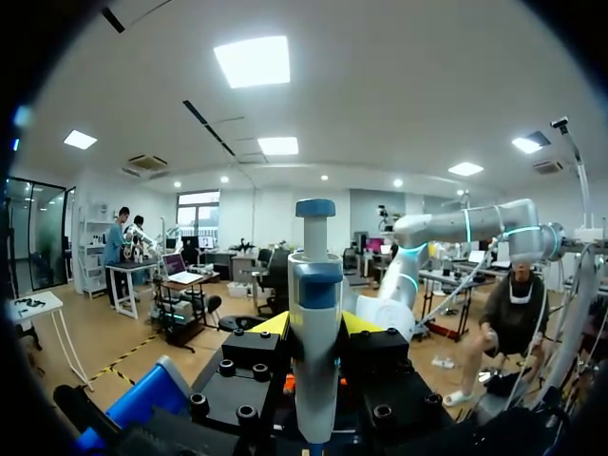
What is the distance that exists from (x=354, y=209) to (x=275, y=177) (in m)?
2.374

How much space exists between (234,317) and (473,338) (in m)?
2.769

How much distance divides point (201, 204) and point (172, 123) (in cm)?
371.5

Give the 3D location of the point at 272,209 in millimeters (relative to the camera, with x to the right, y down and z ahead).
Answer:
(-1106, -742, 5232)

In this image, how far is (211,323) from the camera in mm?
2261

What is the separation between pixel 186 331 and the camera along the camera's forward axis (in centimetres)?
189.0

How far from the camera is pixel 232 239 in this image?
511.4 cm

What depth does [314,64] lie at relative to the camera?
1.252 m

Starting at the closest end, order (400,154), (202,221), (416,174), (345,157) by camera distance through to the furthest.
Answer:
(400,154) → (345,157) → (416,174) → (202,221)

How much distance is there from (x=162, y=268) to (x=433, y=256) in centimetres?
497.1

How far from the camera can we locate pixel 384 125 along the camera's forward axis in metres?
2.282

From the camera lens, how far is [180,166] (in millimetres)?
3340

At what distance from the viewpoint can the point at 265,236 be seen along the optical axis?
518.8 cm

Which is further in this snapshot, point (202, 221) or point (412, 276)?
point (202, 221)

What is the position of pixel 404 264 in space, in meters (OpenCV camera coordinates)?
(0.249, 0.075, 0.516)

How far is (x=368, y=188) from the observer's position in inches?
213.10

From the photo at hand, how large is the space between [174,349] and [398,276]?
2238 millimetres

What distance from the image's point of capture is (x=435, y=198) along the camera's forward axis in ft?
18.516

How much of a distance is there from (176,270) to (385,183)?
4.838 meters

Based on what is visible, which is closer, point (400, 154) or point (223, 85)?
point (223, 85)

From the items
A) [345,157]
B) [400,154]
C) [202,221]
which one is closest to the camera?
[400,154]

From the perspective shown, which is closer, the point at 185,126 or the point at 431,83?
the point at 431,83

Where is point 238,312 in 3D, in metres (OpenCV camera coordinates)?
(-1.148, 1.141, 2.792)
